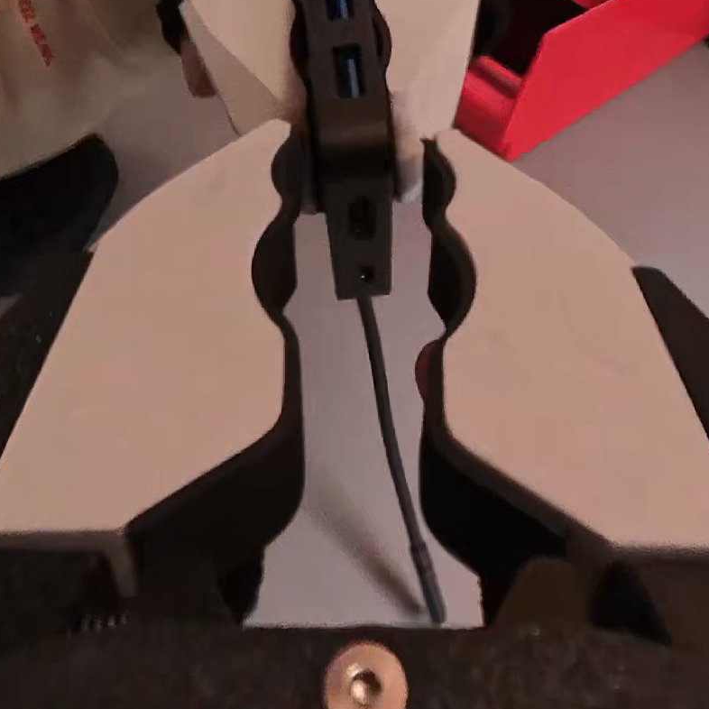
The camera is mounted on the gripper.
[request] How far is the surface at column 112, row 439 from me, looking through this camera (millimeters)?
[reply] ~75 mm
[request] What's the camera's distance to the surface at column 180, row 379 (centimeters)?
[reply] ~8.0 cm
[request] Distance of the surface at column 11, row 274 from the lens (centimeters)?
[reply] ~37.4 cm
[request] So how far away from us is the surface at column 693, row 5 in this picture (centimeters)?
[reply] ~41.6 cm
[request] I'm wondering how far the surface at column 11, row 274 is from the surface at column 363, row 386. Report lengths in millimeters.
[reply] ~189 mm
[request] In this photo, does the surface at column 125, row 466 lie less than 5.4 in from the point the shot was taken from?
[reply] yep
